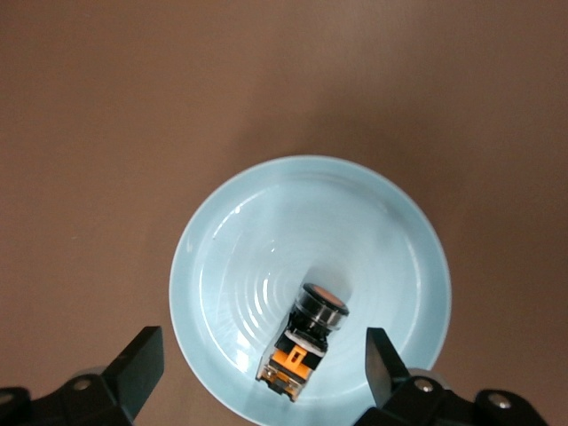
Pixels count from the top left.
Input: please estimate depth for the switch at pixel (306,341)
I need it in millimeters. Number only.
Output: 212
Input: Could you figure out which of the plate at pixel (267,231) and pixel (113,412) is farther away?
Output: plate at pixel (267,231)
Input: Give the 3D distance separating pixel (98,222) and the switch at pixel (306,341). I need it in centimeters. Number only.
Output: 17.4
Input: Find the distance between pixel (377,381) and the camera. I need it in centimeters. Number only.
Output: 13.1
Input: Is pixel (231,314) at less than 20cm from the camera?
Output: no
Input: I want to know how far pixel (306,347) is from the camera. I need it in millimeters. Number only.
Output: 210
